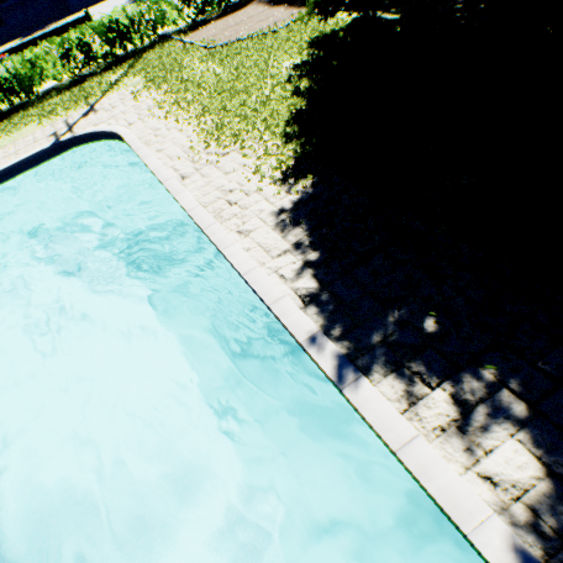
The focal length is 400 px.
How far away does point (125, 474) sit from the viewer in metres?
6.93

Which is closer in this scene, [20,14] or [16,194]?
[16,194]

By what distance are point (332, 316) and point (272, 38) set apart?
13.2 metres

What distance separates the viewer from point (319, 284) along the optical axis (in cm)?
572

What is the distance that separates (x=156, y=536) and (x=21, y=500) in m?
3.10

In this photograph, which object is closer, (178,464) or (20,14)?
(178,464)

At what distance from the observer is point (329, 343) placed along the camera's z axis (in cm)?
494

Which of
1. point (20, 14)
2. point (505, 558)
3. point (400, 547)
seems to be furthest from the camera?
point (20, 14)

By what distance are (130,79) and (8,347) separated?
38.8ft

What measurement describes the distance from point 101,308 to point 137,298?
1.12 metres

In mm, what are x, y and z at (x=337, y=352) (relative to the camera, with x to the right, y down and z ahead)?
(664, 864, 4826)

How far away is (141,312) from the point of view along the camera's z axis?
33.2 feet

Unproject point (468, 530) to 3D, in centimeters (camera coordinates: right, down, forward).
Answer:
(154, 207, 337)

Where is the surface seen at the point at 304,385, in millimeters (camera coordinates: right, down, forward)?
(392, 1896, 7174)

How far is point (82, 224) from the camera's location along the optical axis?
14.9 m

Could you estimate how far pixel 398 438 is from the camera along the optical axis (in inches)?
157

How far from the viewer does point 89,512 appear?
6575mm

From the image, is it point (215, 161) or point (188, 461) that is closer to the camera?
point (188, 461)

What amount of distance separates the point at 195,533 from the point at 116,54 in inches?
822

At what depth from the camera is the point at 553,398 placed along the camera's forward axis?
3990 millimetres

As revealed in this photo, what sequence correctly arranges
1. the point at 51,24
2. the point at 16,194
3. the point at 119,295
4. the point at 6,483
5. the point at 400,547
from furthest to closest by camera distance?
the point at 51,24 > the point at 16,194 > the point at 119,295 > the point at 6,483 > the point at 400,547

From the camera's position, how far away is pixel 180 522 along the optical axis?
6.11 meters

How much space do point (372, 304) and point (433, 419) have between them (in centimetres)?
164
